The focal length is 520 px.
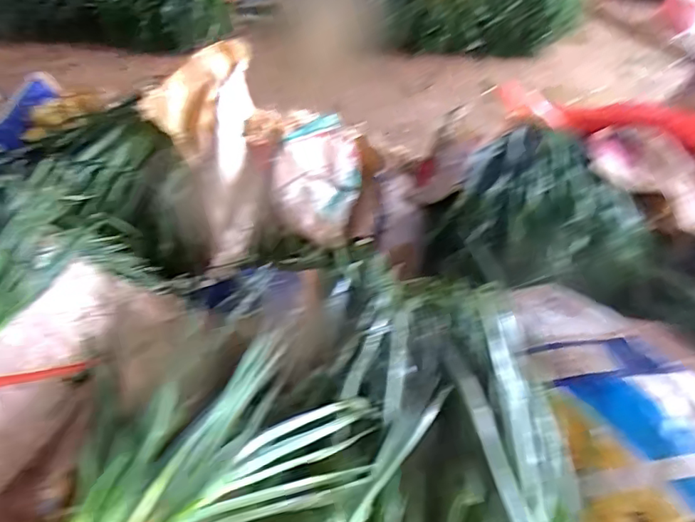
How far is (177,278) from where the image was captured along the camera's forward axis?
105.5 cm

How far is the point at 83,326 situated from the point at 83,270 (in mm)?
129

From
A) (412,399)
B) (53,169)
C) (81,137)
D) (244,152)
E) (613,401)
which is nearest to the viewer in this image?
(412,399)

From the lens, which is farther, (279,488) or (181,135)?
(181,135)

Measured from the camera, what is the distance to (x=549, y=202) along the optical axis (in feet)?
3.345

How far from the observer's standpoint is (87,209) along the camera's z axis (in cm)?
104.7

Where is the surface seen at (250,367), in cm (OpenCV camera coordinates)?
(-13.2, 14.3, 69.6)

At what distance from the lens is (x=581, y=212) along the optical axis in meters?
1.056

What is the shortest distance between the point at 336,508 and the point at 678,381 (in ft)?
1.755

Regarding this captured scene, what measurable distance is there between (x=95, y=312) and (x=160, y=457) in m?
0.419

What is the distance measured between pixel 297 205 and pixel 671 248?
31.11 inches

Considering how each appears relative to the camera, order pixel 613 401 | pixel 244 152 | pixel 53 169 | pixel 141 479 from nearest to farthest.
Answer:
pixel 141 479 < pixel 613 401 < pixel 53 169 < pixel 244 152

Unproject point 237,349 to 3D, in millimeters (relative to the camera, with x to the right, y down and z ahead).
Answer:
(-160, 127, 744)

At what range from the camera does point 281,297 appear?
0.865 m

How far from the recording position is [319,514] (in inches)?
21.49

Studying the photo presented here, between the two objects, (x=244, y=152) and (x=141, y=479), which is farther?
(x=244, y=152)

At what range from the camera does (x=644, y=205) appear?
3.701ft

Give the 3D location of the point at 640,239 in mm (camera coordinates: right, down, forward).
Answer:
(577, -43, 1084)

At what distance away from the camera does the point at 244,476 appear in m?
0.504

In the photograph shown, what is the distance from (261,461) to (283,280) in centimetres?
41.4

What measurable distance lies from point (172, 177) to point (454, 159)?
726 mm

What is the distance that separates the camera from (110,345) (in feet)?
2.580

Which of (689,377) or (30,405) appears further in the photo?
(689,377)
